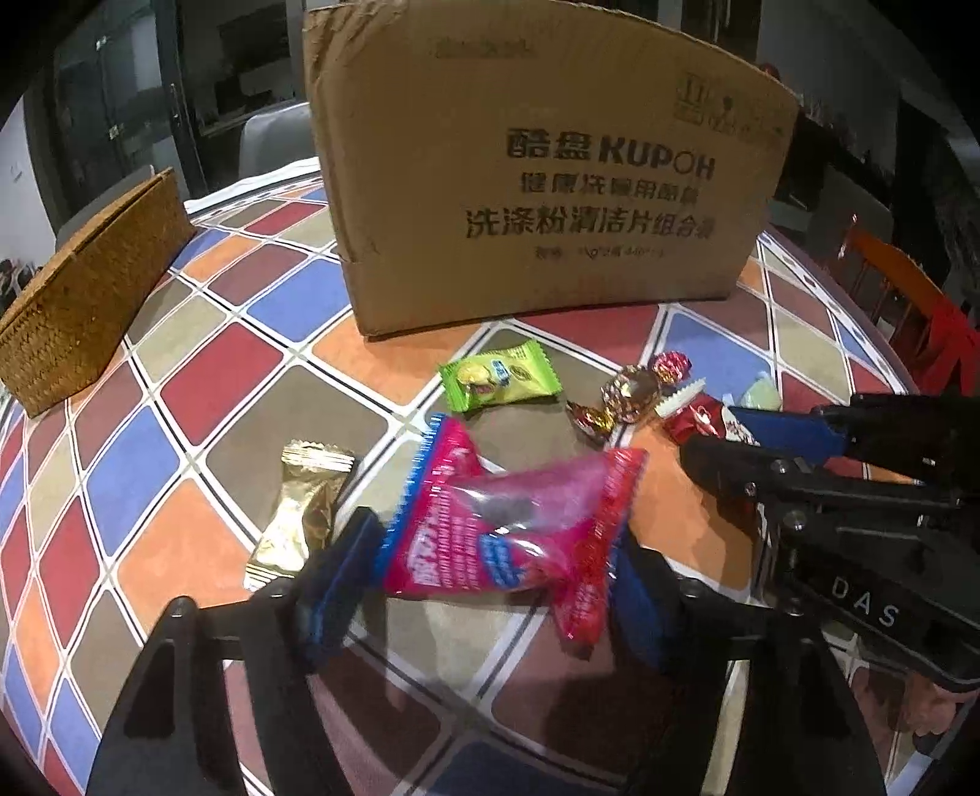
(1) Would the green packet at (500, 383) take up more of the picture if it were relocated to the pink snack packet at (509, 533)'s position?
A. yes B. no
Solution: A
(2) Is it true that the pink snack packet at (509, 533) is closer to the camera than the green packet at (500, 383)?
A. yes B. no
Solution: A
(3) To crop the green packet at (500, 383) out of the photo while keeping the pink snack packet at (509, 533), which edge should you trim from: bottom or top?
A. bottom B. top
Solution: B
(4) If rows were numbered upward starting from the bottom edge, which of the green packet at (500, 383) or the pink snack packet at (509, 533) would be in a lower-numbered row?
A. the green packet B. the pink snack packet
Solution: B
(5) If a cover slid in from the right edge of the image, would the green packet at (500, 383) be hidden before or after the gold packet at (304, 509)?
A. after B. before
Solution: B
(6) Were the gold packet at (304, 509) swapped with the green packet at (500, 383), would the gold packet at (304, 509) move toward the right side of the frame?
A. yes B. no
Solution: A
